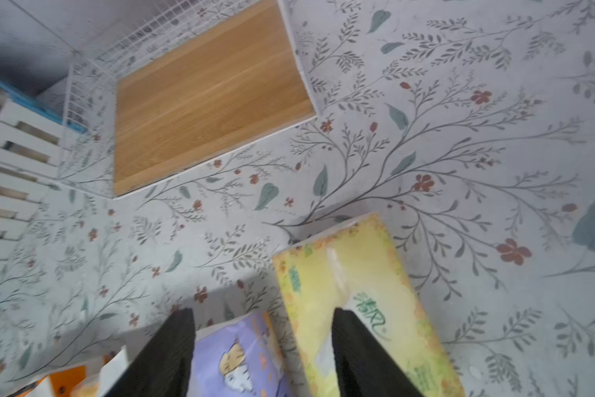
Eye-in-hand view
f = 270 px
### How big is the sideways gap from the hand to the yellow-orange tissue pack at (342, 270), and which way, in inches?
right 2.3

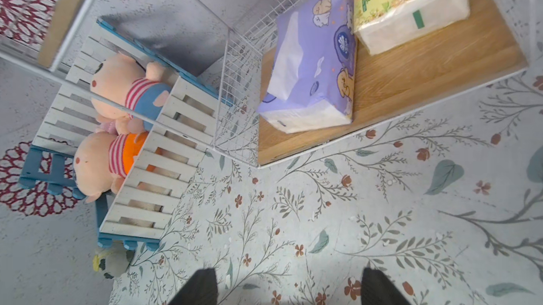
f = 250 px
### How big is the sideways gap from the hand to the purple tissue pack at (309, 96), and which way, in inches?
right 0.8

